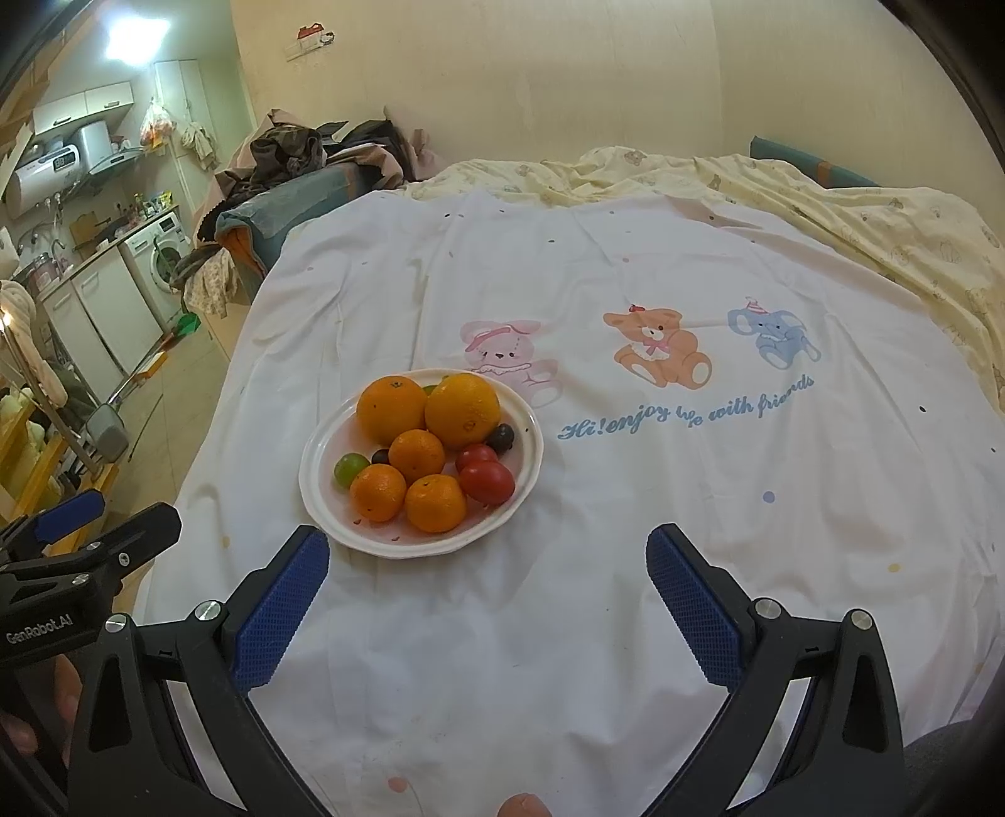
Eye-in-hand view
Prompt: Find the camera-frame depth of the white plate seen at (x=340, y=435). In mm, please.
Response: 332 mm

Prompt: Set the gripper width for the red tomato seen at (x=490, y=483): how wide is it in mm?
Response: 36 mm

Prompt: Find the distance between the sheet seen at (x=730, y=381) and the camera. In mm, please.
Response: 320 mm

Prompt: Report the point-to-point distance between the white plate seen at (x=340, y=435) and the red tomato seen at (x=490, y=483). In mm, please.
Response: 155 mm

